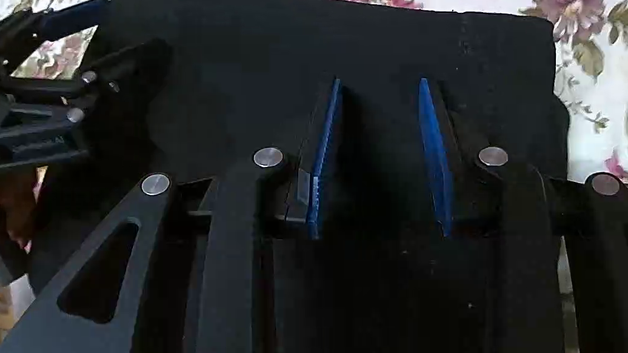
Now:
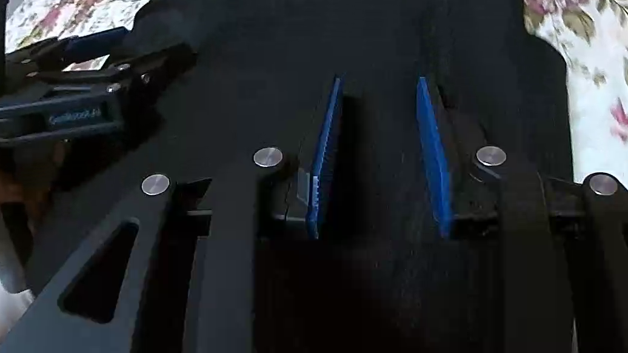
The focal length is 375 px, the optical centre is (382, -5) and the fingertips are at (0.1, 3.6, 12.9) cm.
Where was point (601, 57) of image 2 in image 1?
[605, 100]
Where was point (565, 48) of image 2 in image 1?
[571, 86]
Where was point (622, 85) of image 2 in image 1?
[621, 133]
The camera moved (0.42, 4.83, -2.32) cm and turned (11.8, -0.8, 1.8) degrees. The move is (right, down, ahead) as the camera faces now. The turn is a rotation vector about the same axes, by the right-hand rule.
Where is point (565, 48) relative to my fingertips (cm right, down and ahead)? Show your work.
Match in image 1: (571, 86)
Lens distortion: significant, but it mostly cancels in the depth
Corrected for the turn = (571, 86) rotated by (-11.8, 0.8, -1.8) degrees = (596, 168)
Shift in y = 168 − 48 = 120 px
Pixels from centre = 168 − (-5) = 173 px
Depth = (focal length × move down − pixels from centre × move ahead) / shift = (375 × 4.83 − 173 × (-2.32)) / 120 = (1811.25 − (-401.36)) / 120 = 2212.61 / 120 = 18.4 cm
Right of the camera ≈ 9.9 cm
Down from the camera ≈ 2.9 cm
From the fingertips = (right, down, depth) − fingertips = (9.9, 2.9, 18.4) − (0.1, 3.6, 12.9) = (9.8, -0.7, 5.5) cm
Between the fingers? no
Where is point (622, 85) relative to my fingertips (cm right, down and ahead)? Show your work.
Match in image 1: (621, 133)
Lens distortion: too large to triangulate
Depth ≈ 15.3 cm
Right of the camera ≈ 11.8 cm
Down from the camera ≈ 4.4 cm
From the fingertips = (right, down, depth) − fingertips = (11.8, 4.4, 15.3) − (0.1, 3.6, 12.9) = (11.7, 0.8, 2.4) cm
Between the fingers? no
